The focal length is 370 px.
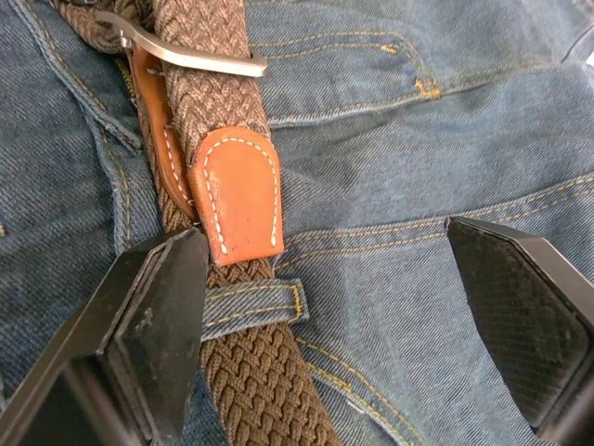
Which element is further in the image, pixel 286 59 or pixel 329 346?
pixel 286 59

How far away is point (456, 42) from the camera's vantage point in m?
0.220

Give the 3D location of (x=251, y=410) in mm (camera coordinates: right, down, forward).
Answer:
(-11, 48, 91)

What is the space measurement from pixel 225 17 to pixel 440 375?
0.155 metres

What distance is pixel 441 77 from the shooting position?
0.202 meters

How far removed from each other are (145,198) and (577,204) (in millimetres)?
197

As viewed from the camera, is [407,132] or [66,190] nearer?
[66,190]

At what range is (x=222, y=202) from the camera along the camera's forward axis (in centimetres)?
10.0

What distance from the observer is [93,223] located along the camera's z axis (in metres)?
0.102

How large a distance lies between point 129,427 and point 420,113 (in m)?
0.176

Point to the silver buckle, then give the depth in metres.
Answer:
(186, 51), 0.098 metres

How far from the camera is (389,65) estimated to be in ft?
0.603

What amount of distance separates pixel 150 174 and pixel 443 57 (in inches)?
7.23

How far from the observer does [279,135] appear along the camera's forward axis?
14.2 cm

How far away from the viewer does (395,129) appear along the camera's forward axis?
0.168 metres

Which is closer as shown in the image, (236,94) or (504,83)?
(236,94)

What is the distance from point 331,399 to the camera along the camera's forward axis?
0.113 metres

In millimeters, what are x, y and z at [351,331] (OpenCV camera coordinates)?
(19, 40, 128)
